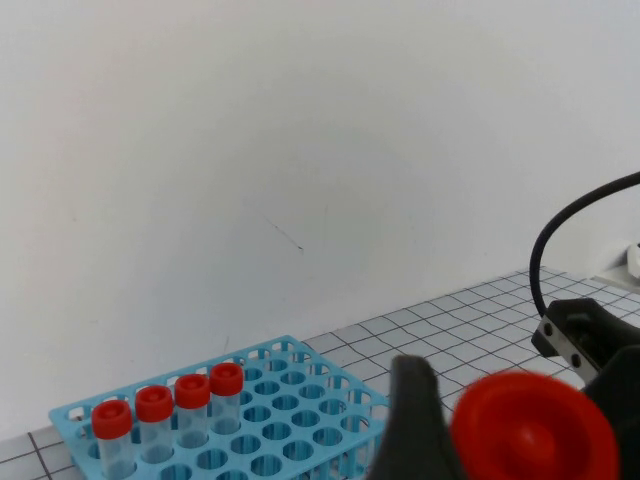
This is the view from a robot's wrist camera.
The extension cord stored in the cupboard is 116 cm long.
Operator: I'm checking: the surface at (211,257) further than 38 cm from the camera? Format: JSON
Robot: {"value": true}
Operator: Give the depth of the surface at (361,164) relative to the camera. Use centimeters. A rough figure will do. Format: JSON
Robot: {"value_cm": 81}
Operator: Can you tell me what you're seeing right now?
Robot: I see a blue rack holding a row of clear tubes with red caps on a white tiled surface in front of a plain white wall, with a blurry red cap and dark gripper parts close to the camera.
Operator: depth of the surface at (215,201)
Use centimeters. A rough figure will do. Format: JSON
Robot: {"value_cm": 69}
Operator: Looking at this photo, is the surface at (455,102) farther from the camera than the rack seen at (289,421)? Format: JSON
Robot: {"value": true}
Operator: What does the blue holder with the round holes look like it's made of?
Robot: Plastic
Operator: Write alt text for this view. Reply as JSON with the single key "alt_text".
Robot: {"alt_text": "Clear tubes with red caps in a blue rack on a white tiled surface, with a blurry red cap close to the camera."}
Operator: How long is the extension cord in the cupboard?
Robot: 116 cm
